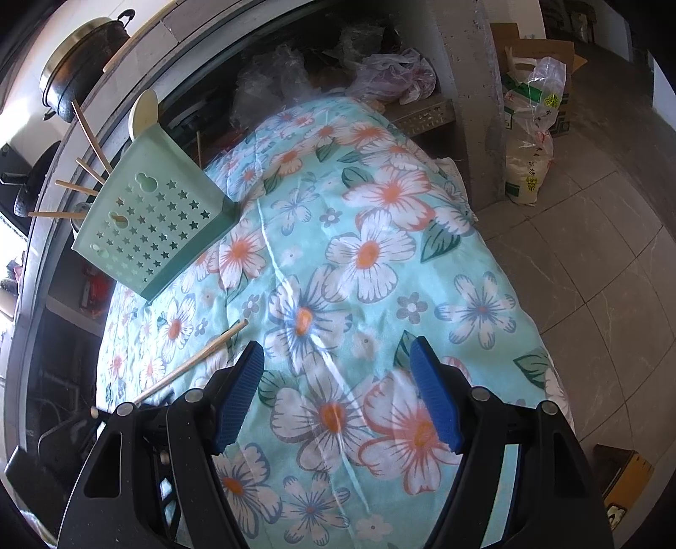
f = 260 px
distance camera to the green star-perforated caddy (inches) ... 8.5
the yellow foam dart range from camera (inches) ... Not in view
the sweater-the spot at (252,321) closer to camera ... Not found
